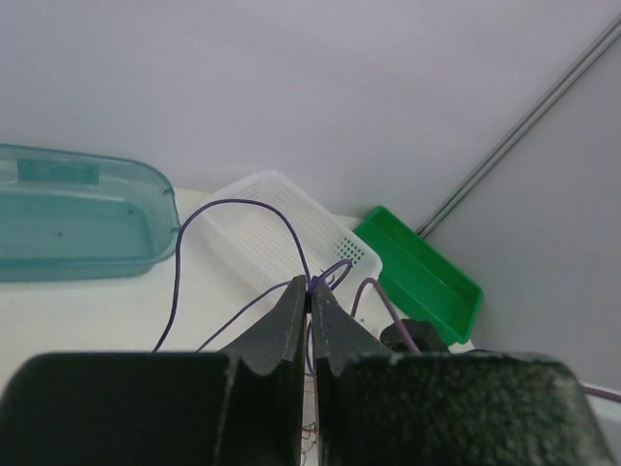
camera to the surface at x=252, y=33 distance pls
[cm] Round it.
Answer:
66 centimetres
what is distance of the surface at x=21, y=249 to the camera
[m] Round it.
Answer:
0.63 metres
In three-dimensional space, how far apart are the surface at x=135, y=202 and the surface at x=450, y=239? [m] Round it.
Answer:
0.91 metres
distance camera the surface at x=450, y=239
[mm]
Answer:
1166 millimetres
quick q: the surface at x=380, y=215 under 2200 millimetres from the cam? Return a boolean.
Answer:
true
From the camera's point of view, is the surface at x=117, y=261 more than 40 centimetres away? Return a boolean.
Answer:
true
